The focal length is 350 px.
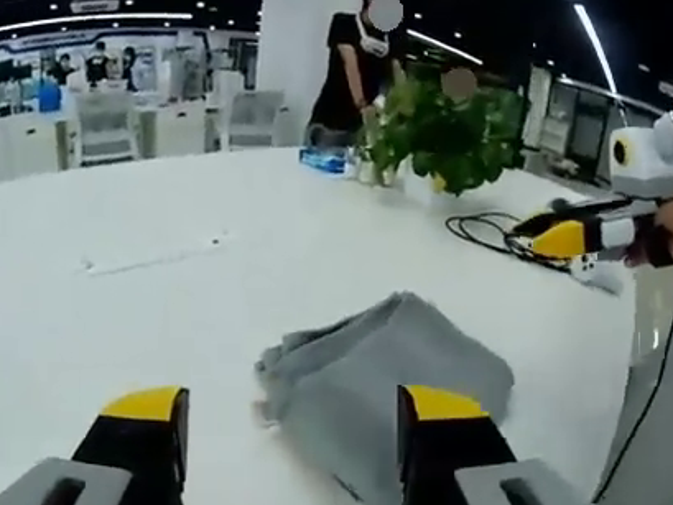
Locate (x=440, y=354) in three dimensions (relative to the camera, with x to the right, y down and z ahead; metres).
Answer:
(0.098, 0.096, 0.308)

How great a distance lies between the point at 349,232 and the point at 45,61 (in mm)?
6183

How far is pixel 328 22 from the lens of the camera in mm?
2855

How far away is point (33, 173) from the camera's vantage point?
1.74 meters

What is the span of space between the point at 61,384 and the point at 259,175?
0.72 m

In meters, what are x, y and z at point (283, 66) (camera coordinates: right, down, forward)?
(-0.524, -1.930, 3.231)

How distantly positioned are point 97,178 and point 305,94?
2729 millimetres

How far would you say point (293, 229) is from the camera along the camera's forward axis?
60.3cm

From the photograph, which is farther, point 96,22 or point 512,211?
point 96,22

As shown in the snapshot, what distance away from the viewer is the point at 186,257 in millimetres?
471

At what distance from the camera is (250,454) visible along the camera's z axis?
0.23 m

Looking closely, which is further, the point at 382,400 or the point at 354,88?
the point at 354,88

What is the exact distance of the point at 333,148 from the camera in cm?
96.3

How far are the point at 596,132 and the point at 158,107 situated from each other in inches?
250.68

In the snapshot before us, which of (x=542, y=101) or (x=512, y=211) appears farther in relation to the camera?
(x=542, y=101)

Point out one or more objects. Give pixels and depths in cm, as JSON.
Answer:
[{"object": "grey towel", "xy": [385, 384], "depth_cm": 27.4}, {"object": "broad white table", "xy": [43, 326], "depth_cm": 28.1}, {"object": "potted plant", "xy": [446, 135], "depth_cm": 69.9}, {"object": "person", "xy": [348, 71], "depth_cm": 153.6}]

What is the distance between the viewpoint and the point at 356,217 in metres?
0.69

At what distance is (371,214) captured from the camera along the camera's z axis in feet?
2.36
